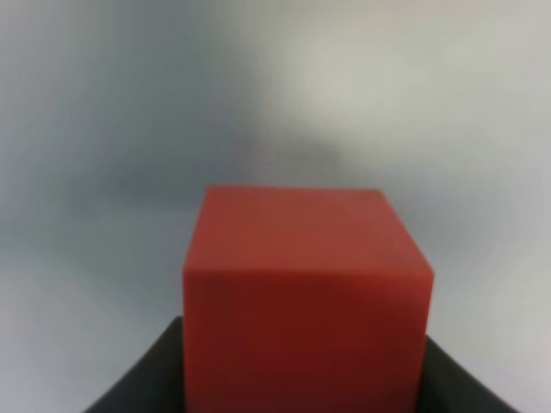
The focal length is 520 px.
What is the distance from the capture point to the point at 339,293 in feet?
0.265

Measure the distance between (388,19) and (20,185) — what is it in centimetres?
10.9

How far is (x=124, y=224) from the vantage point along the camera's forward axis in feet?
0.501

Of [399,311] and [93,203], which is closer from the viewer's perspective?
[399,311]

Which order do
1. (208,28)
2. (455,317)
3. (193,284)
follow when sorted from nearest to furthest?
1. (193,284)
2. (208,28)
3. (455,317)

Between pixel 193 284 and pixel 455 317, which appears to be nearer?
pixel 193 284

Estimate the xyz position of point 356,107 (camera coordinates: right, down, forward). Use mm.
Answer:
(21, -28, 141)

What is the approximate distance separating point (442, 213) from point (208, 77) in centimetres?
7.7

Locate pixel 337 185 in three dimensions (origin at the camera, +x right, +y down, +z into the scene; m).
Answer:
(0.017, -0.007, 0.150)

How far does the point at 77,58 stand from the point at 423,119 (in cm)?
9.2

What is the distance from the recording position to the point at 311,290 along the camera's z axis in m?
0.080

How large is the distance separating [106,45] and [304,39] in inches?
1.98

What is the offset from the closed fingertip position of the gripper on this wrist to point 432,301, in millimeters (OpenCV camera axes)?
(45, -1, 41)

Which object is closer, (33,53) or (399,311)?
(399,311)

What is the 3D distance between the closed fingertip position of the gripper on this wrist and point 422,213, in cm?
5.7

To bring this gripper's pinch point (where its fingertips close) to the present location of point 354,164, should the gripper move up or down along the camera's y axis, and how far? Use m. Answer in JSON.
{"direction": "up", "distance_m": 0.043}

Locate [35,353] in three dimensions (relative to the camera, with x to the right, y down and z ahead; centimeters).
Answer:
(-7.8, 4.6, 16.9)

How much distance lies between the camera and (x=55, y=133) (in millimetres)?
142

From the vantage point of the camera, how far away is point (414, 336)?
8.4cm

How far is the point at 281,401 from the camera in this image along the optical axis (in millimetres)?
86

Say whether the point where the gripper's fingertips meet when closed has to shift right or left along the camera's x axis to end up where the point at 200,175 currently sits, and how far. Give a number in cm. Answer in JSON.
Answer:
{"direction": "left", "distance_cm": 2.6}

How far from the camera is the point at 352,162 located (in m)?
0.147

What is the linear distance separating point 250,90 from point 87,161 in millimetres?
49

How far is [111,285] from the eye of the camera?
0.160 meters

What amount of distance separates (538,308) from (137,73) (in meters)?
0.139

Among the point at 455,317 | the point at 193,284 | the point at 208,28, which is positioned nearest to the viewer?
the point at 193,284

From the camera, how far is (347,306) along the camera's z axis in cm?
8.1
